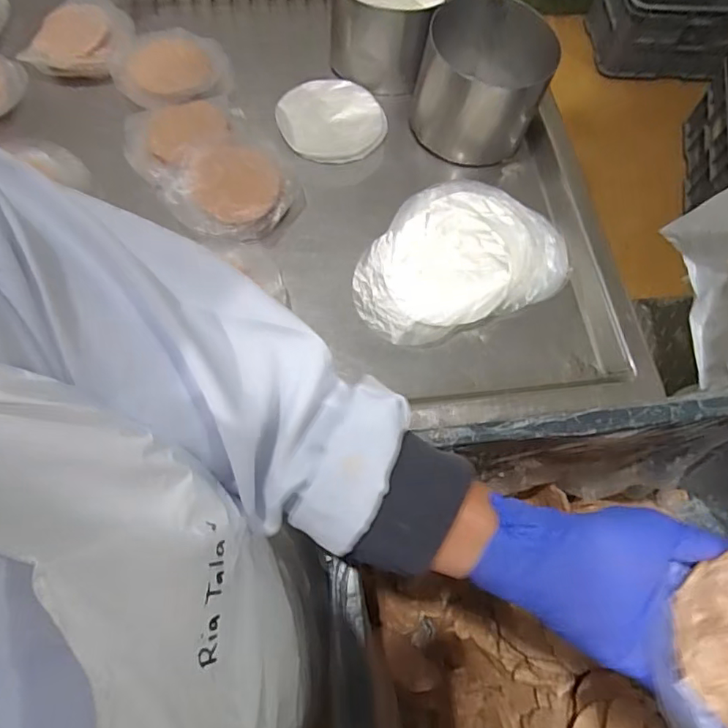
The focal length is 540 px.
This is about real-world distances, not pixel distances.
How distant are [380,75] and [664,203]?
4.235 feet

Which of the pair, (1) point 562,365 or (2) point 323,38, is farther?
(2) point 323,38

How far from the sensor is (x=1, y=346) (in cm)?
18.5

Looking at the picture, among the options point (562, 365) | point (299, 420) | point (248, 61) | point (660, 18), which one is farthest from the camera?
point (660, 18)

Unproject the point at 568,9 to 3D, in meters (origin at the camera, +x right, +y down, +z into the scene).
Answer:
(0.773, -1.337, 2.019)

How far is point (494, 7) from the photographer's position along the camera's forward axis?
1.899 feet

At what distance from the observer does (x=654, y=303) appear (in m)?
1.179

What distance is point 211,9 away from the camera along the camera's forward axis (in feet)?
2.319

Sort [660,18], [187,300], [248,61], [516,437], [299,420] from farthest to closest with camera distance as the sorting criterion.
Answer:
1. [660,18]
2. [248,61]
3. [516,437]
4. [299,420]
5. [187,300]

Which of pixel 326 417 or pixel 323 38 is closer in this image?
pixel 326 417

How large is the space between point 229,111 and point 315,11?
264 millimetres

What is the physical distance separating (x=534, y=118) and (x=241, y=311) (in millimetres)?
493

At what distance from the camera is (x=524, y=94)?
552 mm

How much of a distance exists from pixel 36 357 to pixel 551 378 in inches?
17.25

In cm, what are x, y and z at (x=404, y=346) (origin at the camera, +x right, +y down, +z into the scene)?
(3.9, -1.7, 52.3)

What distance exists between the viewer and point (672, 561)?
0.978 feet

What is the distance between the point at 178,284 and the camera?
0.881ft

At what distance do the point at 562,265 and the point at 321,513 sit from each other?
40.0cm

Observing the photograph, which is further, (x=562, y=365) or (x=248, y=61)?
(x=248, y=61)

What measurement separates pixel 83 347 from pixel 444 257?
392mm

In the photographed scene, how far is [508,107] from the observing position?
22.67 inches

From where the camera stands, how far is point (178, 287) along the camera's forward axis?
0.269m

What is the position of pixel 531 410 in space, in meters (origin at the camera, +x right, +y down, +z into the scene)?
(0.149, 0.042, 0.476)
